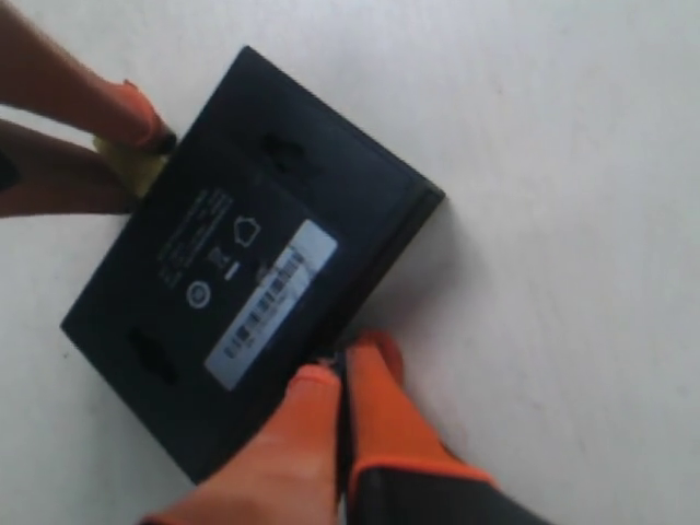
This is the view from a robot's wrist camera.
| the box at pixel (240, 273) breadth (cm) | 5 |
| est. length of the box at pixel (240, 273) (cm) | 8 |
| the box at pixel (240, 273) camera depth (cm) | 12 |
